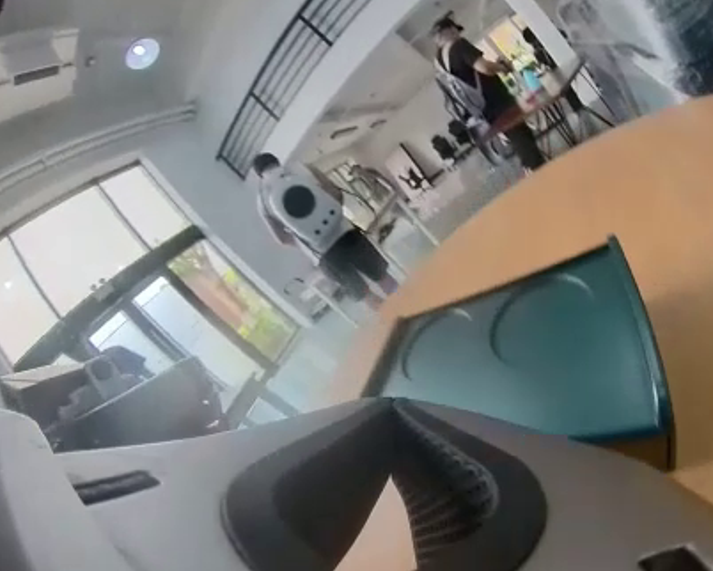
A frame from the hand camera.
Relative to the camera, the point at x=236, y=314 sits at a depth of 212.1 in.
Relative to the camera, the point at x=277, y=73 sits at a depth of 170.2 in.
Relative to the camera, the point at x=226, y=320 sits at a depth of 205.2 in.
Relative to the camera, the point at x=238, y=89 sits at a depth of 189.0 in.
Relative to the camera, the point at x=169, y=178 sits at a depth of 200.3 in.
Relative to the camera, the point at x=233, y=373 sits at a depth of 193.2 in.
